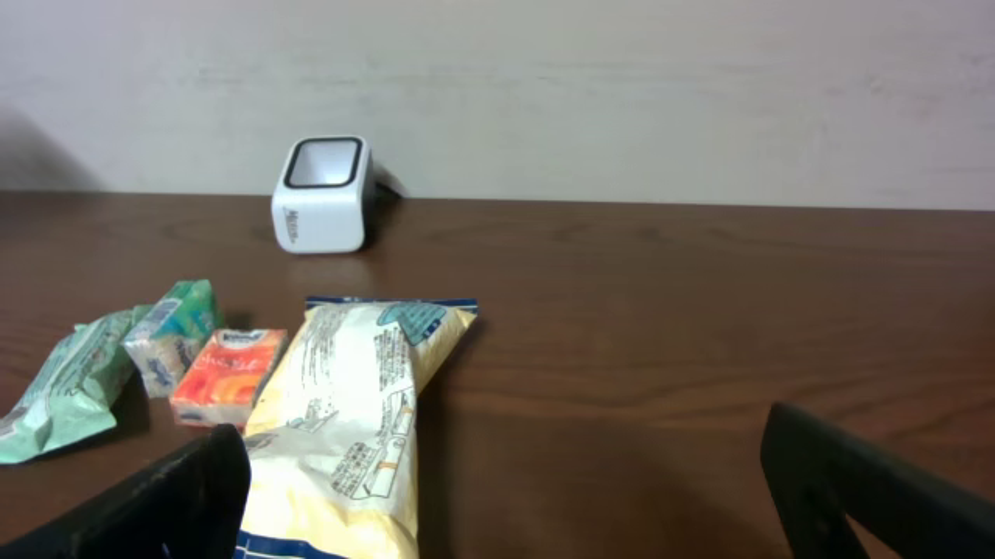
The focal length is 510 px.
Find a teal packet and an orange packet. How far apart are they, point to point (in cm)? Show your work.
Teal packet: at (167, 339), depth ≈ 32.3 cm
Orange packet: at (237, 362), depth ≈ 32.6 cm
Offset in the image plane ≈ 4.7 cm
Depth offset = 32.6 - 32.3 = 0.3 cm
Total distance = √(offset in the image plane² + depth offset²) = √(4.7² + 0.3²) = 4.7 cm
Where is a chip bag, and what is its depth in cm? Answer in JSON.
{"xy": [330, 427], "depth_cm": 26.4}
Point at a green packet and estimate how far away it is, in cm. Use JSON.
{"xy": [59, 413], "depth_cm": 29.1}
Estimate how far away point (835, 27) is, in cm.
48.9
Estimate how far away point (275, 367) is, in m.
0.329
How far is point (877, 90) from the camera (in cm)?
51.4
